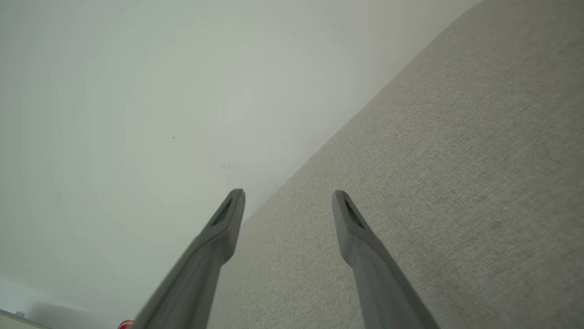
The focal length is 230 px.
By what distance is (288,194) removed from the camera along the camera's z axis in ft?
1.319

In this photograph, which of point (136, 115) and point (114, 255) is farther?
point (114, 255)

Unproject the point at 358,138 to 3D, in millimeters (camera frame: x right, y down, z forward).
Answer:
(98, -64, 329)

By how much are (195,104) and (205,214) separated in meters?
0.344

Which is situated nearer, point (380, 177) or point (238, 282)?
point (380, 177)

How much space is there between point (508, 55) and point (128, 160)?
2.660ft

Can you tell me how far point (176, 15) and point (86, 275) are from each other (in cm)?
99.9

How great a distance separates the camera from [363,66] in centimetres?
53.6

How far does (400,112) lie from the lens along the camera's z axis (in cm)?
29.1

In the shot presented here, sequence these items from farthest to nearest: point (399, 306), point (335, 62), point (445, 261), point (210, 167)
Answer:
1. point (210, 167)
2. point (335, 62)
3. point (445, 261)
4. point (399, 306)

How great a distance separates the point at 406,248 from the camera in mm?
179

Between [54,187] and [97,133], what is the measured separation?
0.270 meters

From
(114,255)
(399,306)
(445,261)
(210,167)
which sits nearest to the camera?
(399,306)

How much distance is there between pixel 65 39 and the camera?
1.605ft

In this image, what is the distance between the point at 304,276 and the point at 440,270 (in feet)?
0.429

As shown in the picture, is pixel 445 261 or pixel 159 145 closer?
pixel 445 261

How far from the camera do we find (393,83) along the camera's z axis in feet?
1.189

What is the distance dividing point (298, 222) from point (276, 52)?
0.415 meters

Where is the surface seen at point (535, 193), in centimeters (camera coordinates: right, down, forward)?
(15.8, 0.7, 13.8)

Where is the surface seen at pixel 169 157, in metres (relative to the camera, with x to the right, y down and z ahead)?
(-0.347, -0.069, 0.638)

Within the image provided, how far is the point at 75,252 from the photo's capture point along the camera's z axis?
0.804 metres

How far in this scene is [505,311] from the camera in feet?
0.388

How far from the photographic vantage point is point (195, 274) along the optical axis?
0.070 metres
